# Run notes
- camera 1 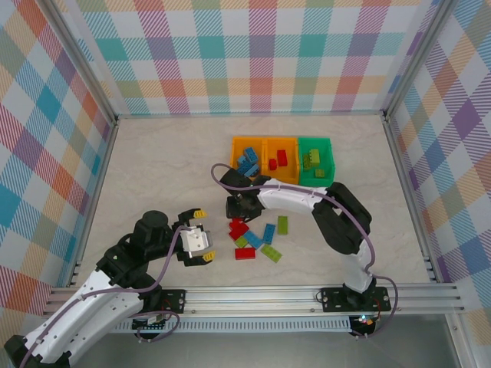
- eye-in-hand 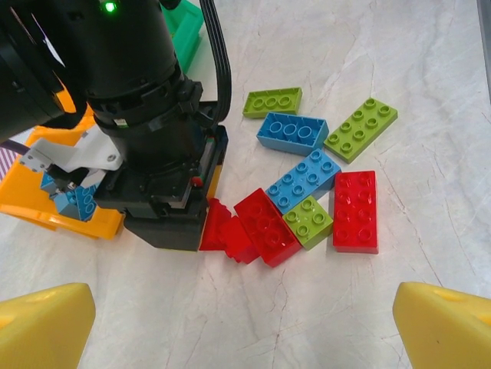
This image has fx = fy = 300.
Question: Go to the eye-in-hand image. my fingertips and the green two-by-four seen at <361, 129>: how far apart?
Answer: 0.231 m.

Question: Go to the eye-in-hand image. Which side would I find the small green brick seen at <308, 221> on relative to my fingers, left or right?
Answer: Right.

